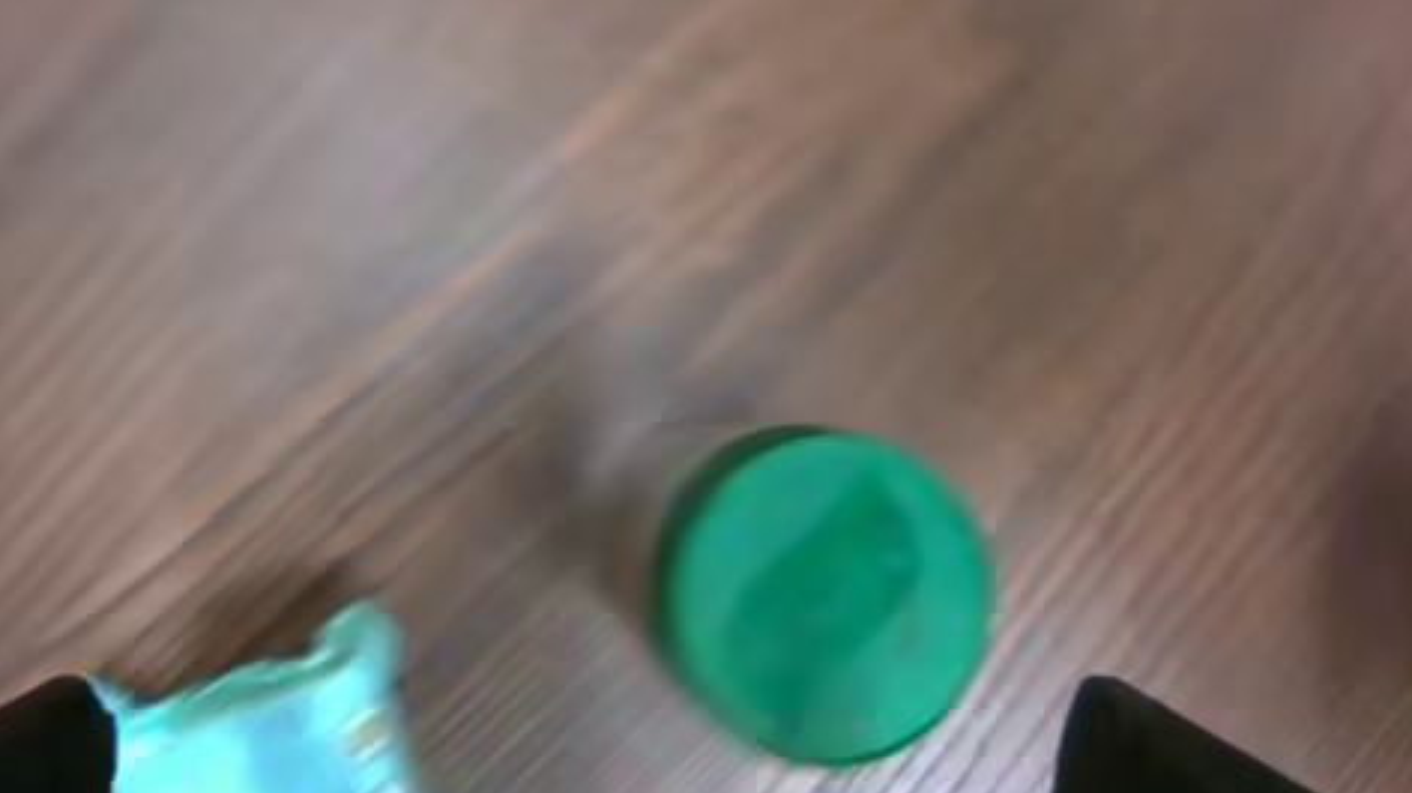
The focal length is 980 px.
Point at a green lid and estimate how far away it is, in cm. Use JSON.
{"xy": [824, 591], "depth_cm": 18.9}
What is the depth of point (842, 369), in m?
0.28
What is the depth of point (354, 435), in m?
0.26
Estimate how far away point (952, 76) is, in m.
0.28
